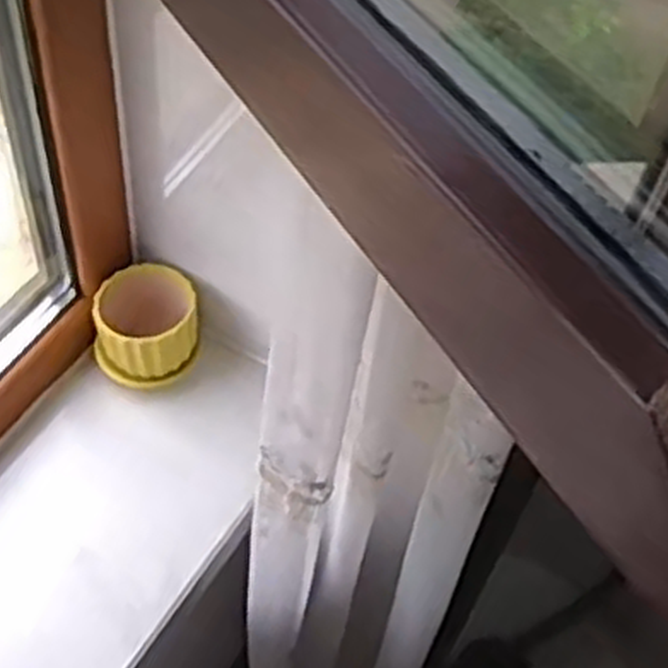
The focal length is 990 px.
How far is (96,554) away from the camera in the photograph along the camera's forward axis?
0.800m

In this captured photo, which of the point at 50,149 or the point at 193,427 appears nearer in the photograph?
the point at 50,149

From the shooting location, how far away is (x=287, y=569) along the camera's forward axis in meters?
0.745

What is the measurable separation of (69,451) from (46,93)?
32.8 cm

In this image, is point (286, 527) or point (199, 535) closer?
point (286, 527)

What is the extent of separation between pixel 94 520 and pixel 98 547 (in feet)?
0.083

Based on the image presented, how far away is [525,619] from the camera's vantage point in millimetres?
1391

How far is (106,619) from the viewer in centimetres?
75.7

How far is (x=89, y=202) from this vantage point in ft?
2.560

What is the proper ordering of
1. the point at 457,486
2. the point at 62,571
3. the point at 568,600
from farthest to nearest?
the point at 568,600 → the point at 62,571 → the point at 457,486

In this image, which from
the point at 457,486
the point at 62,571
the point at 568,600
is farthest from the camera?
the point at 568,600

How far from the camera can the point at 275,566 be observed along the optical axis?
742 millimetres

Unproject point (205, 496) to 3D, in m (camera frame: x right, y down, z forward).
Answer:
(-0.107, 0.131, 0.815)

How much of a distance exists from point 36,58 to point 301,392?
0.952ft

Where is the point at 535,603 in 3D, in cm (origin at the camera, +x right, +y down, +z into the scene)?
(26.2, 35.5, 138.3)

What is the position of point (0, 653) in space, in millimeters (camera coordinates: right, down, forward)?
(-252, 239, 746)

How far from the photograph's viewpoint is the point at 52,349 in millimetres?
832

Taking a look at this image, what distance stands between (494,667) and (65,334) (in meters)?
0.849

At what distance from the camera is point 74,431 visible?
0.864 metres

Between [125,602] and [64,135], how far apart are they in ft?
1.176

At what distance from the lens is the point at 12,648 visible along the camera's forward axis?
74.9cm

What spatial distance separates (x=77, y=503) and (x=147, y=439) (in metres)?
0.078

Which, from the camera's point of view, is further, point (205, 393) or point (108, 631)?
point (205, 393)
